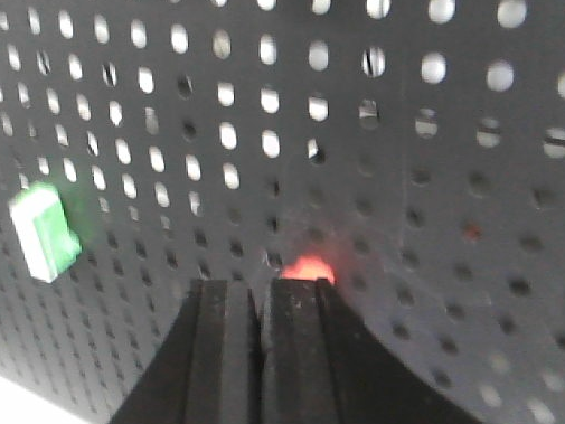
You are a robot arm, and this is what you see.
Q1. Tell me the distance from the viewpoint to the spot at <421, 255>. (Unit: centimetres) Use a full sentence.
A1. Along the camera's viewing axis, the spot at <421, 255> is 18.2 cm out.

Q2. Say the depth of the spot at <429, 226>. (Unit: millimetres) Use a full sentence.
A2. In camera coordinates, the spot at <429, 226> has a depth of 176 mm.

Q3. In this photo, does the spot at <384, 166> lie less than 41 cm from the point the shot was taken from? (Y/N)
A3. Y

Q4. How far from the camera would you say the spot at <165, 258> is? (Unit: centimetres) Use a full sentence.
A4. Along the camera's viewing axis, the spot at <165, 258> is 24.0 cm out.

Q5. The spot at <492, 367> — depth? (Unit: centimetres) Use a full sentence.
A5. Measured from the camera, the spot at <492, 367> is 19.3 cm away.

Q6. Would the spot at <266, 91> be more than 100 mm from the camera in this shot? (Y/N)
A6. Y

